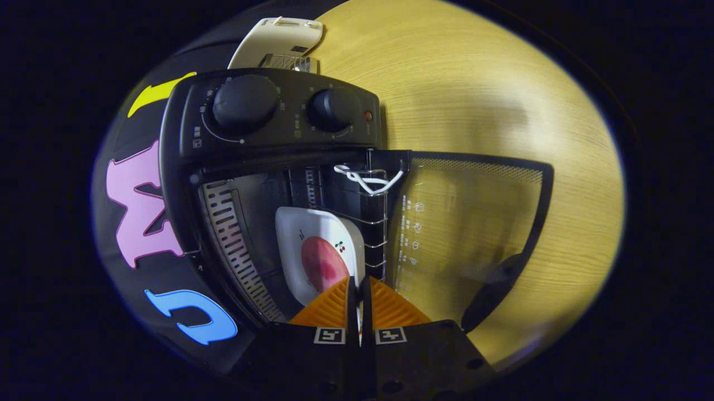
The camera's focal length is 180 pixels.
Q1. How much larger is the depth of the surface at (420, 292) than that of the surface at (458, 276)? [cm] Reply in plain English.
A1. Around 3.3 cm, I think.

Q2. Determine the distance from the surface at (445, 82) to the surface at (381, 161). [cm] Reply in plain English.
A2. I'd say 12.3 cm.

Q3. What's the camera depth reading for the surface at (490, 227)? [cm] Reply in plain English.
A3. About 12.5 cm from the camera.

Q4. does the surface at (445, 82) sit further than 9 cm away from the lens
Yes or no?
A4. Yes

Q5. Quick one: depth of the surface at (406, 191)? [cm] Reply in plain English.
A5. Estimated at 16.6 cm.

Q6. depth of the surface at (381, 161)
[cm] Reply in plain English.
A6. Approximately 15.5 cm.

